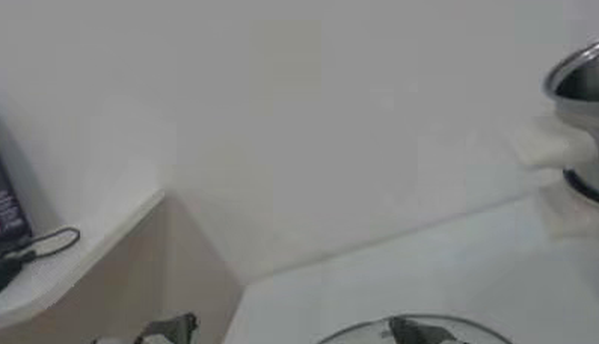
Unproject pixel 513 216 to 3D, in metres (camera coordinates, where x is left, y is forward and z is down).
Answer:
(-0.287, 0.680, 0.061)

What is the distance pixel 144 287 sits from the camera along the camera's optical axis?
867 millimetres

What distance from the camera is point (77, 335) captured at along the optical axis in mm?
921

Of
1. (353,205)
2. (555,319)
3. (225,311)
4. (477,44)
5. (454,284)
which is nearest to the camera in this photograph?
(555,319)

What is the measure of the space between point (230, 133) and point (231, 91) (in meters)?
0.064

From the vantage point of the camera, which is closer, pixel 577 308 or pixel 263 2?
pixel 577 308

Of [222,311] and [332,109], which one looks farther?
[222,311]

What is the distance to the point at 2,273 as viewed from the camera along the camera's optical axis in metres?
0.605

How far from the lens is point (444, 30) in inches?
26.75

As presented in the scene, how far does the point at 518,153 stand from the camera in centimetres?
37.3

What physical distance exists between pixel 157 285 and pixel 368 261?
0.386 metres

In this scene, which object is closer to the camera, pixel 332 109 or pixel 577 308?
pixel 577 308

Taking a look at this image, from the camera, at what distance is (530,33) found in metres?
0.663

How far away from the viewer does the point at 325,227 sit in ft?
2.552

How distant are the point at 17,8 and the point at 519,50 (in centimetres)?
74.6

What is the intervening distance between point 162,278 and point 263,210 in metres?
0.232

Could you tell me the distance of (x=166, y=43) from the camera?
751mm

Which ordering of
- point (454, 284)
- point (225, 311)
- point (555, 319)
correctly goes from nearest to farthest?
1. point (555, 319)
2. point (454, 284)
3. point (225, 311)

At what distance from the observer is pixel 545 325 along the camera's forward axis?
472mm

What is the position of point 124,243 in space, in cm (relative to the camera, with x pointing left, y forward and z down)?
(30.8, 85.2, 12.6)

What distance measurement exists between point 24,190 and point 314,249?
529 millimetres

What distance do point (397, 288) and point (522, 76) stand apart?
324 millimetres

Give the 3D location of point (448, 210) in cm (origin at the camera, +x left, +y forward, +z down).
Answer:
(-21.7, 73.6, 5.7)
